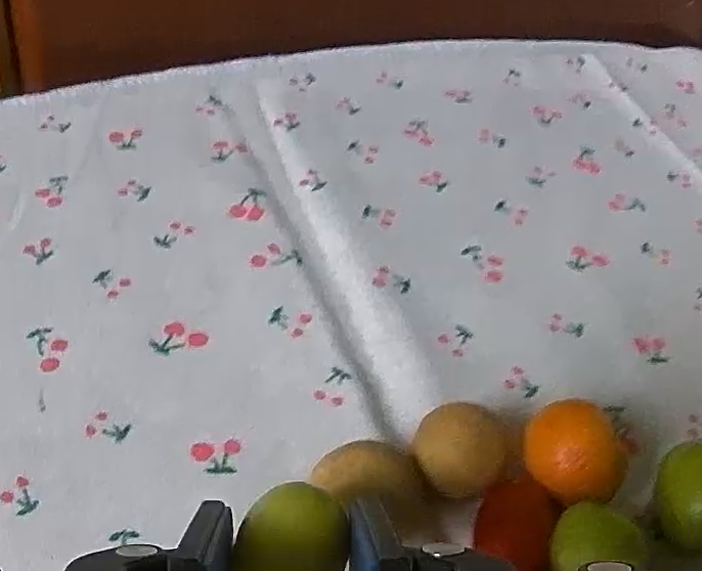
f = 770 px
Between the red tomato near (x=514, y=523) and the spot at pixel (x=93, y=226), which is further from where the shot was taken?
A: the red tomato near (x=514, y=523) B: the spot at pixel (x=93, y=226)
Answer:
B
Between the cherry-print cloth near (x=92, y=293) and the green fruit near (x=289, y=566), which is further from where the shot was taken?
A: the cherry-print cloth B: the green fruit
Answer:
A
Between the spot at pixel (x=516, y=55) and the spot at pixel (x=61, y=41), which is further from where the shot was taken?
A: the spot at pixel (x=61, y=41) B: the spot at pixel (x=516, y=55)
Answer:
B
Between the spot at pixel (x=193, y=226) and the spot at pixel (x=122, y=323), which is further from where the shot was taken?
A: the spot at pixel (x=193, y=226) B: the spot at pixel (x=122, y=323)
Answer:
A
Work out how far the spot at pixel (x=345, y=3) is from the camera's viewpoint.
A: 0.221 meters B: 0.362 meters
Answer:
B
How far into the scene is the spot at pixel (x=660, y=158), counting from the camera?
A: 0.549 meters B: 1.343 meters C: 0.859 meters D: 0.351 meters
Answer:
D
